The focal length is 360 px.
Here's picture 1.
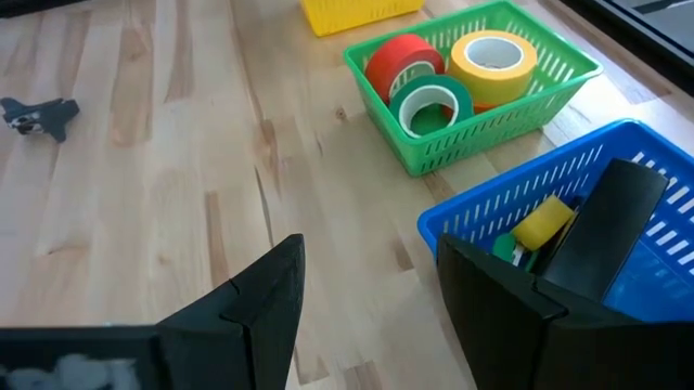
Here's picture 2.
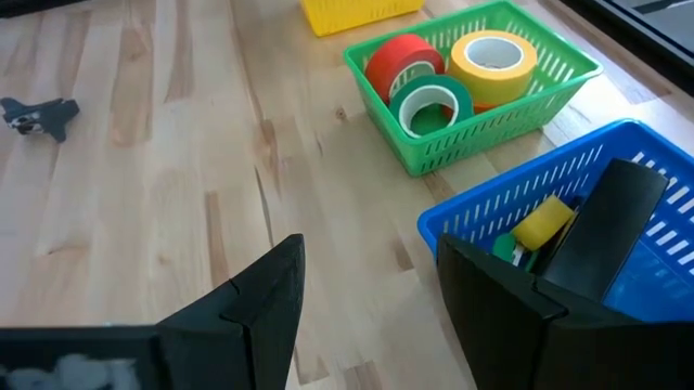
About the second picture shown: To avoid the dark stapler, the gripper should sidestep left.
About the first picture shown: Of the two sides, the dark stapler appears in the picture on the right.
